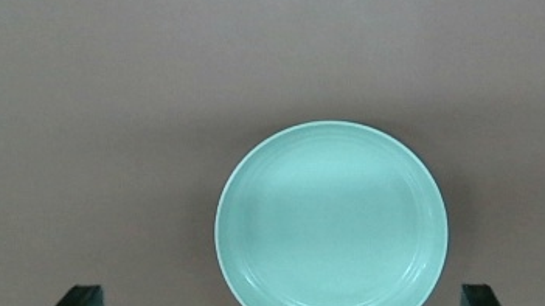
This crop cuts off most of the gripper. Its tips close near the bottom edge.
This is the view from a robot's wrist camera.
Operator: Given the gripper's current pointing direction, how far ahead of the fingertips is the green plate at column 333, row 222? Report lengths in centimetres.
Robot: 35.6 centimetres
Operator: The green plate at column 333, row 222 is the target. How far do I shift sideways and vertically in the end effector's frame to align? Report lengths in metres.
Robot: right by 0.020 metres, then down by 0.103 metres
